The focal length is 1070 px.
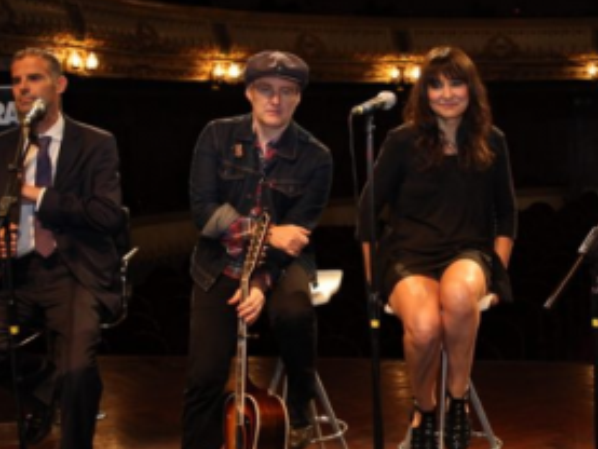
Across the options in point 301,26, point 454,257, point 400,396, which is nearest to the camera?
point 454,257

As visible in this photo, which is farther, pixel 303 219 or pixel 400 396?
pixel 400 396

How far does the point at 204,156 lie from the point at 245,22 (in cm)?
1332

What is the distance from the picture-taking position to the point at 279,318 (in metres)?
3.54

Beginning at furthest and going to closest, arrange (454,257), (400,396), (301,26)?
(301,26) → (400,396) → (454,257)

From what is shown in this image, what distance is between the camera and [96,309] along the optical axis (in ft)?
12.3

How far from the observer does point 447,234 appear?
3.43 meters

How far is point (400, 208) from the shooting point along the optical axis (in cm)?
351

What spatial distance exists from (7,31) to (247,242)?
9.99m

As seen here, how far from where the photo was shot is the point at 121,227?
12.6 feet

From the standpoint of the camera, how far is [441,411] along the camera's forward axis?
3239 millimetres

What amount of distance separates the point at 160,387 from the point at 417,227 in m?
2.98

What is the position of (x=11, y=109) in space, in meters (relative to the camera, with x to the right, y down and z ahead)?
(-1.21, -0.49, 4.81)

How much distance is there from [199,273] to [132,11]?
12.1 meters

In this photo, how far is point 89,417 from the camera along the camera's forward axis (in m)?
3.63

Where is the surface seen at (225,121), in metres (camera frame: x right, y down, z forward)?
(-0.25, -0.35, 3.79)

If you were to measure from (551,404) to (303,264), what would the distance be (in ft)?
6.96

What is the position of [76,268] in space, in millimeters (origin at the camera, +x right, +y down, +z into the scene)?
(-748, 152, 3807)

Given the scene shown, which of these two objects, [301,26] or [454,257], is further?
[301,26]

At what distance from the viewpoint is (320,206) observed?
146 inches

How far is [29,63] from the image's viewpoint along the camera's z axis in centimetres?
377

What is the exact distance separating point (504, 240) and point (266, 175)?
2.74 feet
